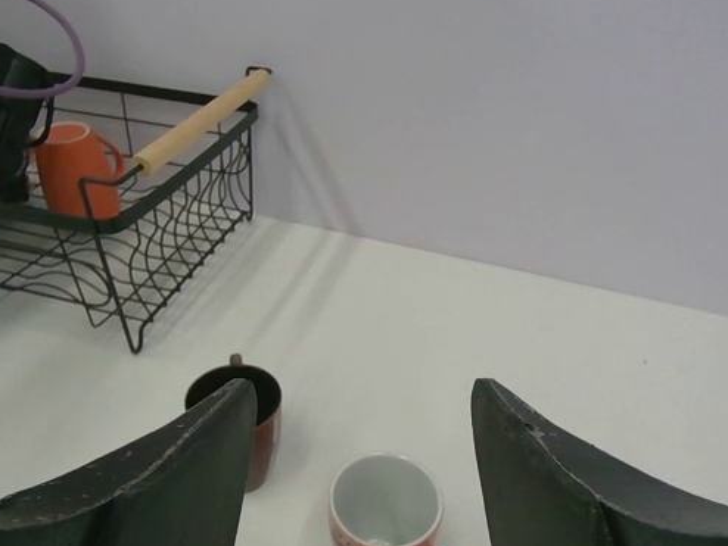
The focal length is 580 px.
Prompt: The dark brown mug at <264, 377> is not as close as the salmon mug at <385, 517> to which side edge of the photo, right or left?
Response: Right

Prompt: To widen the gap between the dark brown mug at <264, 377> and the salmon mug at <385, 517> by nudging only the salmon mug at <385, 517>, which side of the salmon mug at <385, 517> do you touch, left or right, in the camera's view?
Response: Left

